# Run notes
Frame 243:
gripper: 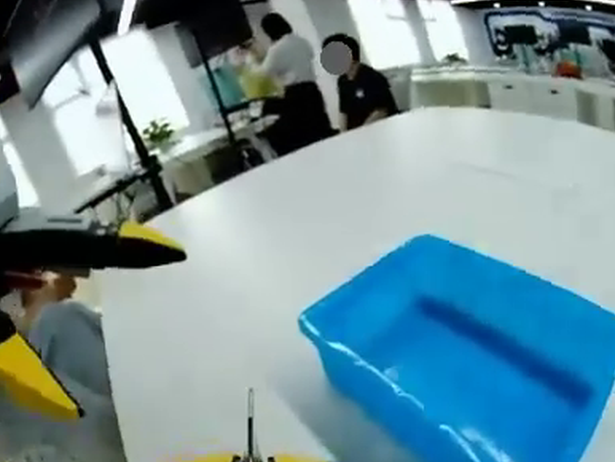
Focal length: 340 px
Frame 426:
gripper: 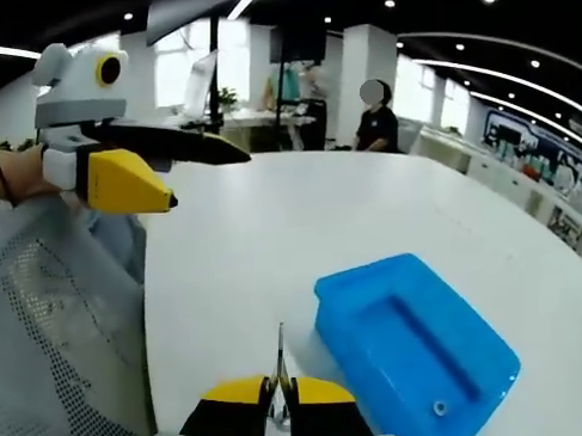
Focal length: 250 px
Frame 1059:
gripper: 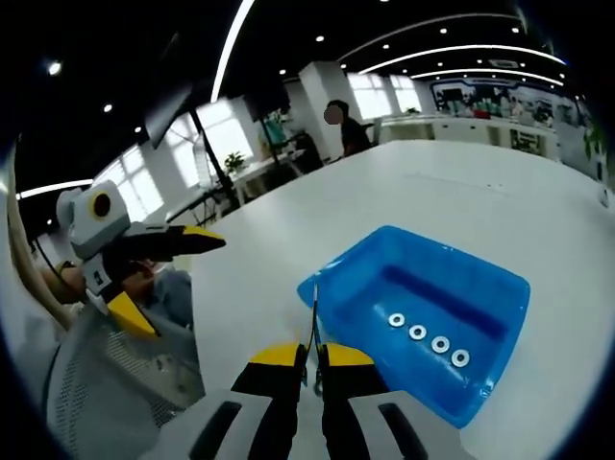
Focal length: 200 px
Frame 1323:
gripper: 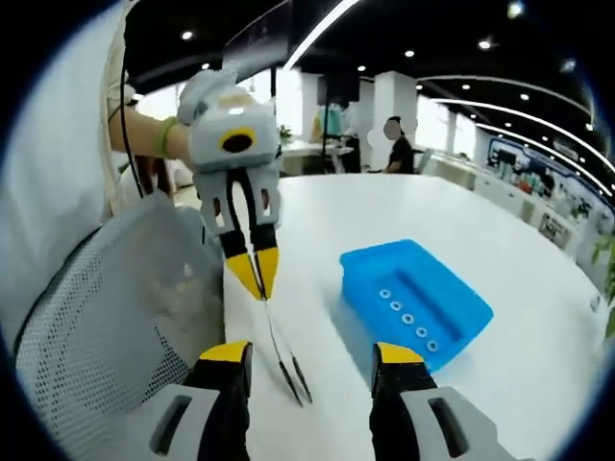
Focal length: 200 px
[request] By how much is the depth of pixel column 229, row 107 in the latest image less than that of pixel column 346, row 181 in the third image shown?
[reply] 0.47 m
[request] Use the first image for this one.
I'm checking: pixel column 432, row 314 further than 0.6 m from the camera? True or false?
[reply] false
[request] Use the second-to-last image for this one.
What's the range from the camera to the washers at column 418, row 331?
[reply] approx. 0.15 m
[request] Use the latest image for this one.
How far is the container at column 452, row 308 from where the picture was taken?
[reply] approx. 0.19 m
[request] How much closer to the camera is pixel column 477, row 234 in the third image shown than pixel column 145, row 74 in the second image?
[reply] 2.78 m
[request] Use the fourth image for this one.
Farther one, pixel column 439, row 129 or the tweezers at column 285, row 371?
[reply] pixel column 439, row 129
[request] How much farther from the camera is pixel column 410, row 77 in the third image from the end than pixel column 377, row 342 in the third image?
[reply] 4.13 m
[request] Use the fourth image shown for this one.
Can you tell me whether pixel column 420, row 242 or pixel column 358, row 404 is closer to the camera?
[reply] pixel column 358, row 404
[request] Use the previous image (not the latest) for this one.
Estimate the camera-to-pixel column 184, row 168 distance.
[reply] approx. 3.22 m
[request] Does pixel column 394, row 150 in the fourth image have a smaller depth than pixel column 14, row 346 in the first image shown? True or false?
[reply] false
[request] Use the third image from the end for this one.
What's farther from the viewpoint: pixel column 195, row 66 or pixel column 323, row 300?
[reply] pixel column 195, row 66
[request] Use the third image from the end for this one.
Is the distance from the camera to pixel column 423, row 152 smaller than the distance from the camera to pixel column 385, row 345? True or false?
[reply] false
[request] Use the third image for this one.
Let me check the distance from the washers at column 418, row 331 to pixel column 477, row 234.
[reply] approx. 0.18 m
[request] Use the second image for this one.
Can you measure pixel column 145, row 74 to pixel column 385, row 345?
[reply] approx. 4.36 m
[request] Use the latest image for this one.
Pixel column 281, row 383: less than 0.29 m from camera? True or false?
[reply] true
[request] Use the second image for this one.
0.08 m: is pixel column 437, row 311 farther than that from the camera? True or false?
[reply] true
